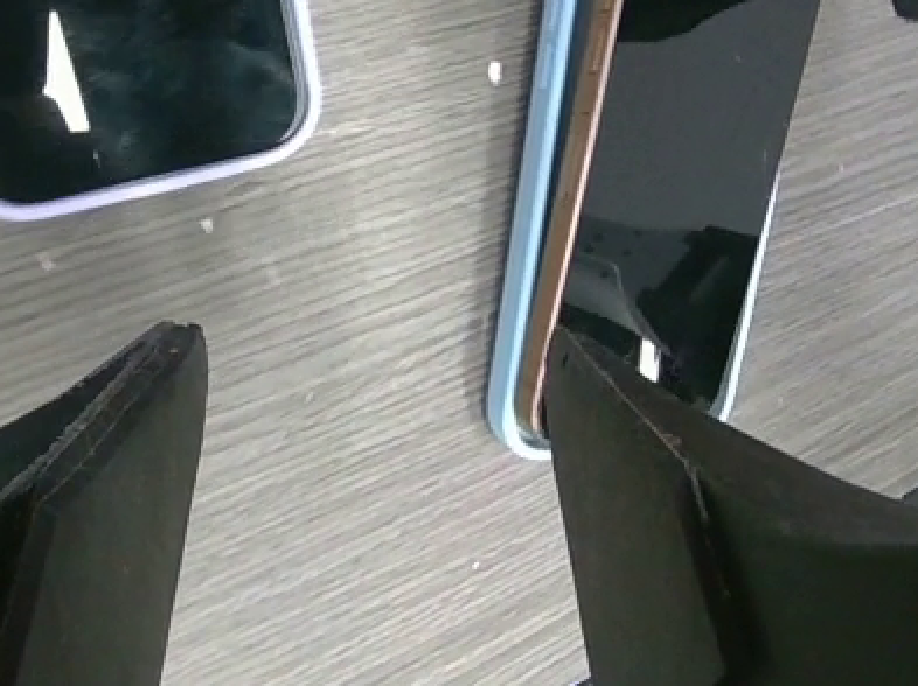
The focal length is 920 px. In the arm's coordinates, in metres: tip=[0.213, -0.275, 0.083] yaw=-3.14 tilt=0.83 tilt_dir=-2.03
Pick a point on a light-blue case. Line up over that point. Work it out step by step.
Light-blue case: at (533, 229)
Where the gripper would land: (244, 277)
Error right in the picture ~ 0.072 m
Error up in the picture ~ 0.008 m
Picture right, in the arm's axes = (cos(yaw), sin(yaw)) = (cos(-3.14), sin(-3.14)) = (-1.000, -0.002)
Picture up, in the arm's axes = (-sin(yaw), cos(yaw)) = (0.002, -1.000)
Move = error right * picture right + error up * picture up = 0.072 * (-1.000, -0.002) + 0.008 * (0.002, -1.000) = (-0.072, -0.008) m
Target = tip + move = (0.213, -0.275) + (-0.072, -0.008) = (0.141, -0.283) m
Distance to move = sqrt((-0.072)**2 + (-0.008)**2) = 0.072 m
Lined up before moving (within 0.02 m)? 0.072 >= 0.02, so no
